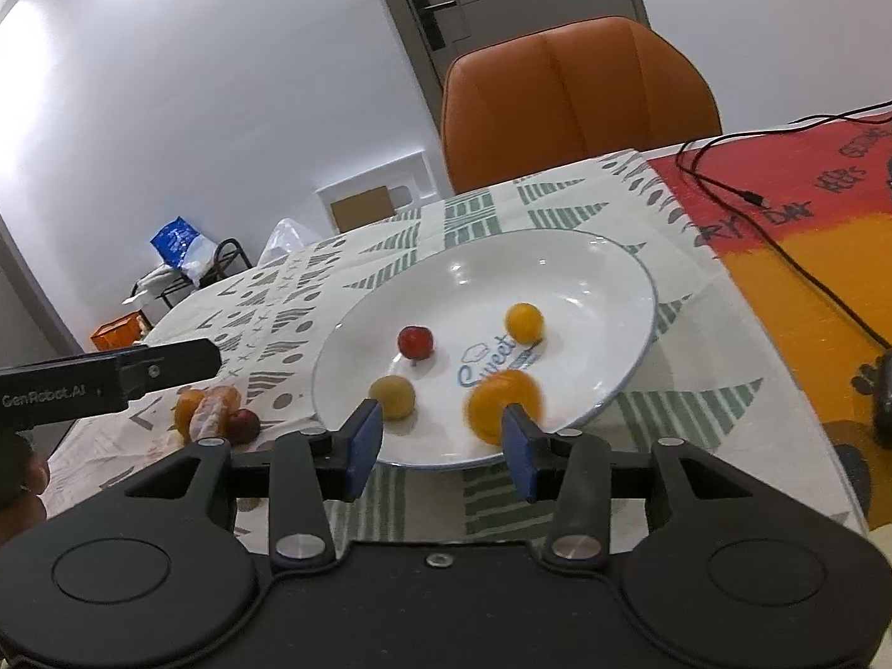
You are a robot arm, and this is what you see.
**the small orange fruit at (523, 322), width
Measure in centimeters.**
roughly 2.4cm

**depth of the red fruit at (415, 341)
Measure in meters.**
roughly 0.297m

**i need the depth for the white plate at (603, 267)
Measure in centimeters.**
roughly 27.5cm

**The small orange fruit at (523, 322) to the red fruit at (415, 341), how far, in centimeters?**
roughly 7.0cm

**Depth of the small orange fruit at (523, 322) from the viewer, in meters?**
roughly 0.273m

